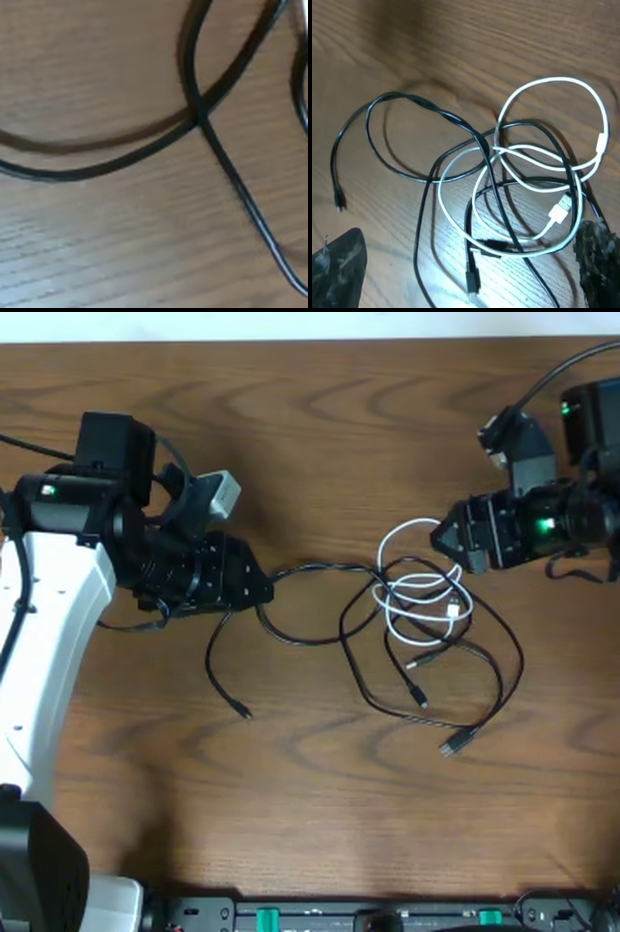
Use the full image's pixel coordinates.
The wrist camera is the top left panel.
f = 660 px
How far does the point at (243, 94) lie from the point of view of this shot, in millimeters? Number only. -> 289
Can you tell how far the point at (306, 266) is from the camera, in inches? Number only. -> 12.5
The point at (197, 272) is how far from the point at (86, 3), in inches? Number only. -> 4.8
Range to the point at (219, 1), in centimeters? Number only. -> 27.8
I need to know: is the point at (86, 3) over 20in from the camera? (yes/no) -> No
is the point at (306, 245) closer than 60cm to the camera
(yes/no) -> Yes
